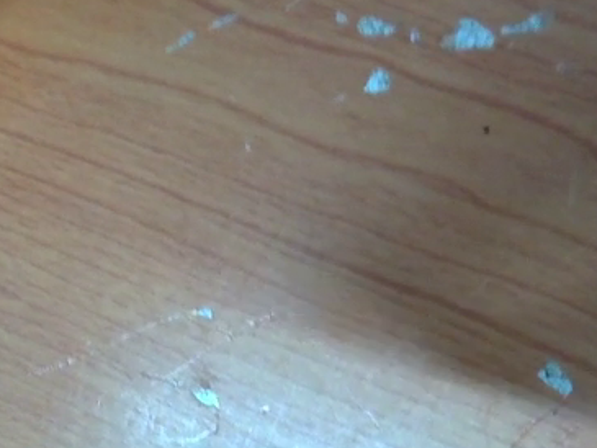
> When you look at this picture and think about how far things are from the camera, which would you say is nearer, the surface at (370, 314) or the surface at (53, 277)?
The surface at (370, 314).
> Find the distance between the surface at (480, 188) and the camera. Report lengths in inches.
4.4 in.
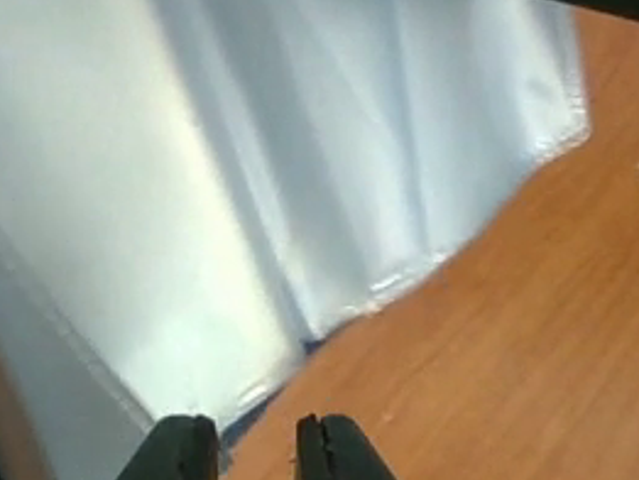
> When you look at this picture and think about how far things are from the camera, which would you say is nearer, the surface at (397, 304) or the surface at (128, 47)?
The surface at (128, 47).
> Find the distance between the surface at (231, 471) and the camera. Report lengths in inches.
5.5 in.
